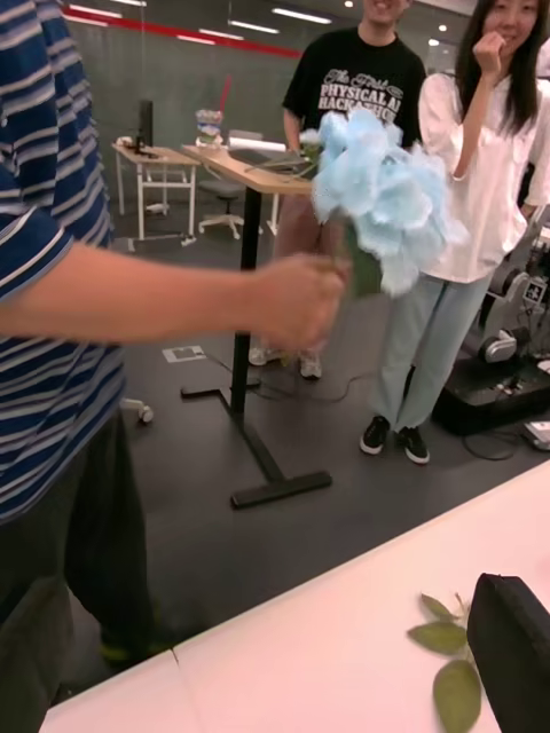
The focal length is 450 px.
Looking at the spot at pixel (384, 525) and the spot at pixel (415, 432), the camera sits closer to the spot at pixel (384, 525).
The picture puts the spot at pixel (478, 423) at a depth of 199 cm.
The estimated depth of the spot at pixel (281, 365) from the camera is 240 cm.
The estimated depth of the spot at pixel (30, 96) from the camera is 33 cm.
